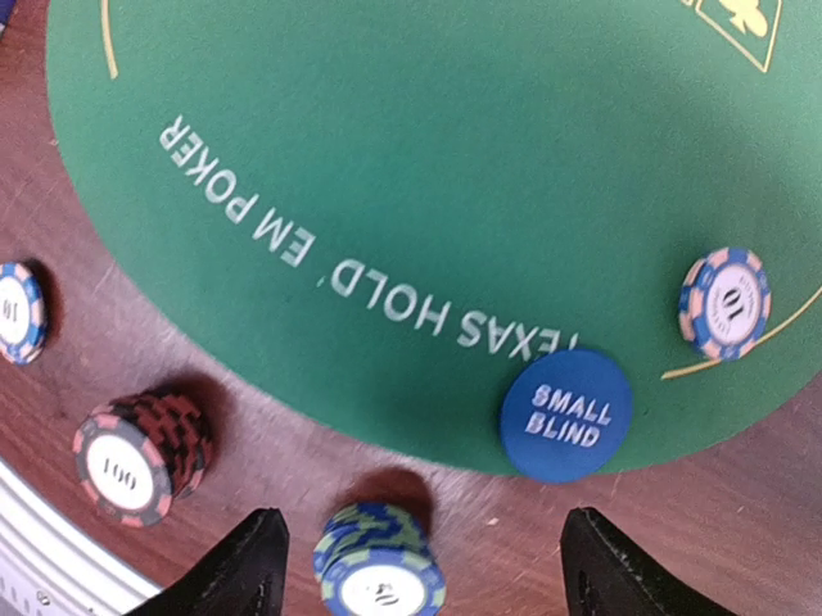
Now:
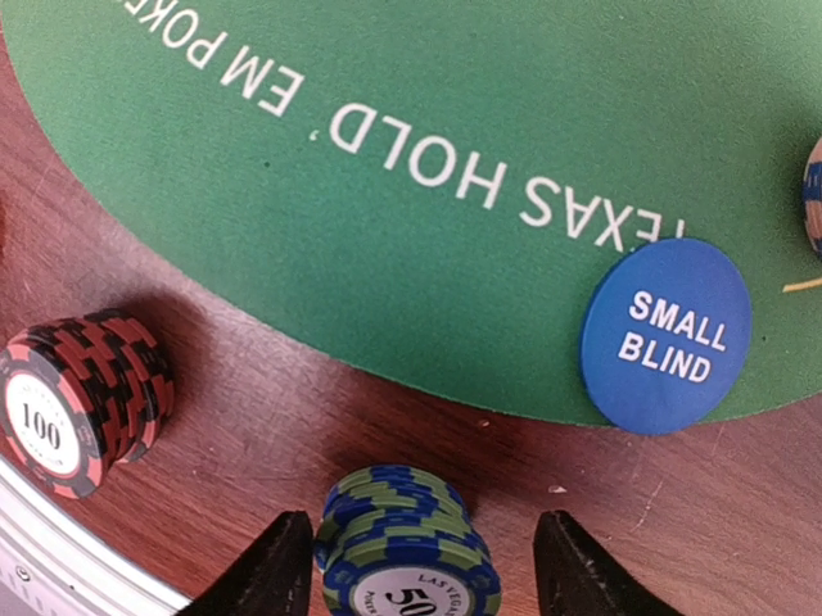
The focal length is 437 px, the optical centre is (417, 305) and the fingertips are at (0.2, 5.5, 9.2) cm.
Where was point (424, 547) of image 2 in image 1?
[392, 555]
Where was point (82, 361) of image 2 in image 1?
[157, 429]
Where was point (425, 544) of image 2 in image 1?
[393, 553]
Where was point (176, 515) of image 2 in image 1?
[204, 543]
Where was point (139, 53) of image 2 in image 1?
[186, 200]
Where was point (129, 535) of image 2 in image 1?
[157, 561]
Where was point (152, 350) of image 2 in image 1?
[199, 420]
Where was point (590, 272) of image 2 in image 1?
[504, 375]
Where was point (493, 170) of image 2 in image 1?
[441, 307]
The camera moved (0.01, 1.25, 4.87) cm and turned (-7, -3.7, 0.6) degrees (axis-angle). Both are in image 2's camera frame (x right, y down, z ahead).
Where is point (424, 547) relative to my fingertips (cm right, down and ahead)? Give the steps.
In image 1: (392, 555)
Lens distortion: too large to triangulate
Depth ~ 7.5 cm
Right of the camera ~ 0.1 cm
Down from the camera ~ 4.7 cm
From the fingertips = (right, down, depth) - fingertips = (0.1, 4.7, 7.5) - (0.2, 5.5, 9.2) = (-0.1, -0.8, -1.7) cm
If I closed now, would that point be between the fingertips? maybe
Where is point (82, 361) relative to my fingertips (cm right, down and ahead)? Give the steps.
In image 1: (157, 429)
Lens distortion: too large to triangulate
Depth ~ 7.4 cm
Right of the camera ~ -7.2 cm
Down from the camera ~ 1.2 cm
From the fingertips = (right, down, depth) - fingertips = (-7.2, 1.2, 7.4) - (0.2, 5.5, 9.2) = (-7.4, -4.3, -1.8) cm
If I closed now, would that point be between the fingertips? no
